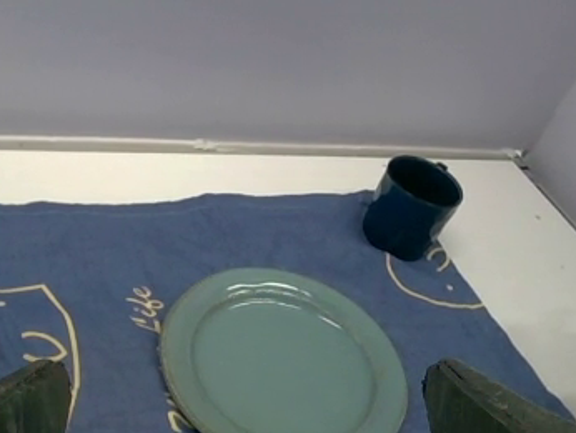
- What's the distance from my viewpoint to the spot at pixel (x=456, y=107)?
- Looks like 37.3 in.
- Order the spot at pixel (x=310, y=423) and the spot at pixel (x=382, y=24) by distance to the camera: which is closest?
- The spot at pixel (x=310, y=423) is in front.
- Determine whether the spot at pixel (x=212, y=147) is located at a distance greater than 61 in from the camera. Reply YES or NO.
- NO
- Tell me the distance from the viewpoint to the spot at pixel (x=523, y=303).
- Roughly 29.3 in from the viewpoint.
